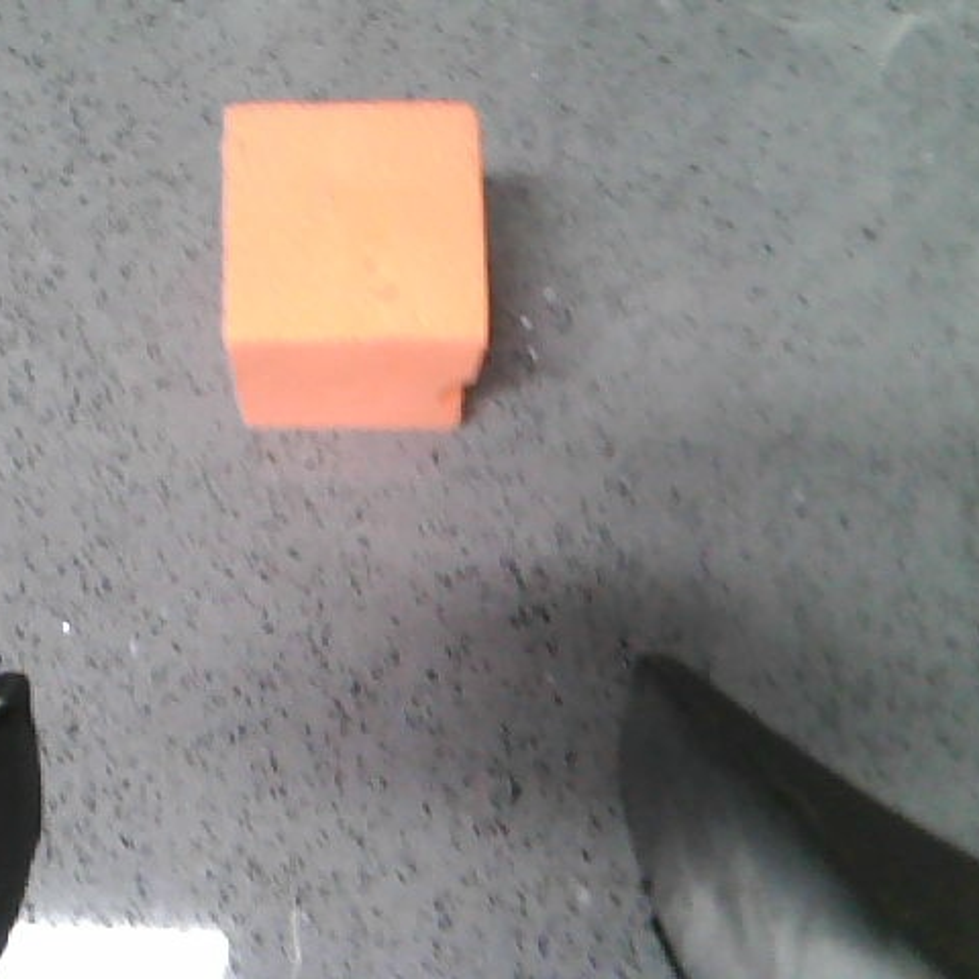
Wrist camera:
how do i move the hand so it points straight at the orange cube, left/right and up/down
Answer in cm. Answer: right 0.4 centimeters, up 3.1 centimeters
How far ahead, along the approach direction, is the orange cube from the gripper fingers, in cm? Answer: 11.5 centimeters
